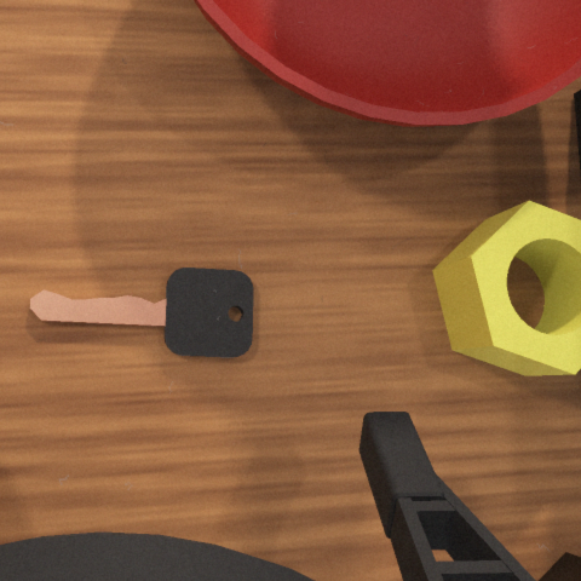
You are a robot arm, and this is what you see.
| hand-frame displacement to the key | 1 centimeter to the right, then 1 centimeter up, then 4 centimeters forward |
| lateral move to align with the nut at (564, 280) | 11 centimeters to the right |
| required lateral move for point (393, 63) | Right |
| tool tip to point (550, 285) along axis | 5 centimeters |
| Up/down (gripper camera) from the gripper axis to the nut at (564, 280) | Up |
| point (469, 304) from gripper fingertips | 9 centimeters |
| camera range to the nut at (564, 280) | 18 centimeters |
